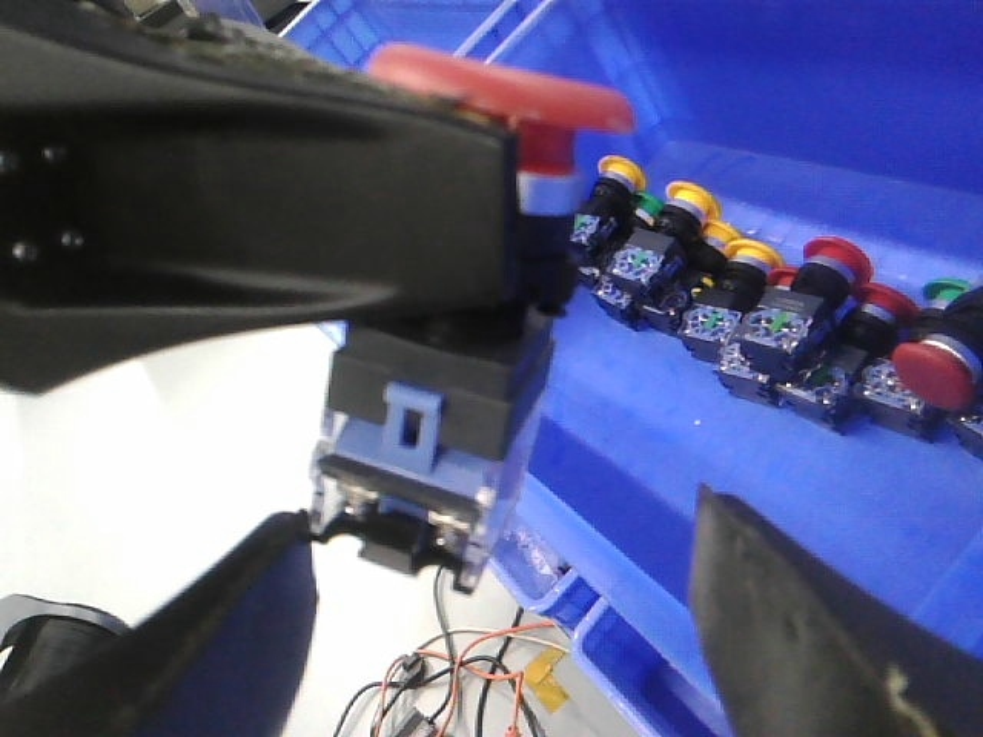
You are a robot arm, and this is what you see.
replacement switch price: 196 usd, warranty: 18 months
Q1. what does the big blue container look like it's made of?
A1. It looks like it's made of plastic.

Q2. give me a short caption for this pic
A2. gripper holding a red push button beside a blue bin

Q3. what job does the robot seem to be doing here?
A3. picking or sorting push-button switches

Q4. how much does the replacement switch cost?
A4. 196 usd

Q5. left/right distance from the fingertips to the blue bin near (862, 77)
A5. 8.2 in to the right

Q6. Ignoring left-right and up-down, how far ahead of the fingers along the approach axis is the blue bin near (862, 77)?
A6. 14.3 in

